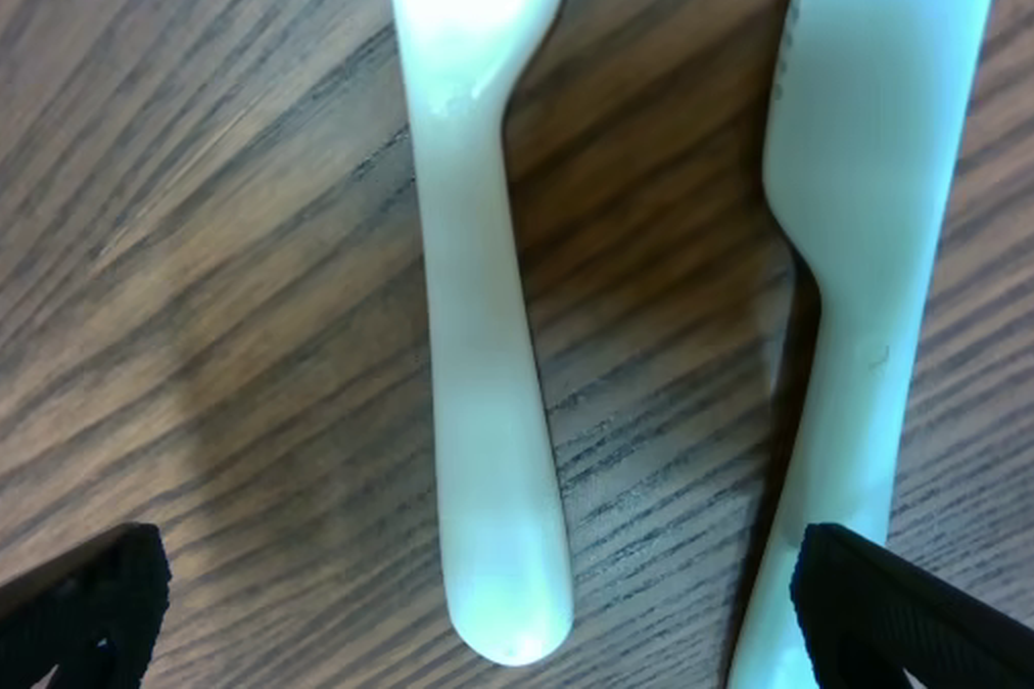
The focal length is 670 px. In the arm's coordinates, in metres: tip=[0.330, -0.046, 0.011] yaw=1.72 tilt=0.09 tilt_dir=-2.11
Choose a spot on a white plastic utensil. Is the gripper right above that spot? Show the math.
White plastic utensil: at (487, 364)
Spot straight below the gripper: (476, 488)
Error right in the image ≈ 0.001 m
Error up in the image ≈ 0.023 m
Image right, in the arm's axes = (cos(yaw), sin(yaw)) = (cos(1.72), sin(1.72)) = (-0.149, 0.989)
Image up, in the arm's axes = (-sin(yaw), cos(yaw)) = (-0.989, -0.149)
Move = error right · image right + error up · image up = 0.001 · (-0.149, 0.989) + 0.023 · (-0.989, -0.149) = (-0.023, -0.002) m
Goal = tip + move = (0.330, -0.046) + (-0.023, -0.002) = (0.307, -0.048) m
Distance to move = √((-0.023)² + (-0.002)²) = 0.023 m
Lined up (within 0.02 m)? 0.023 ≥ 0.02, so no
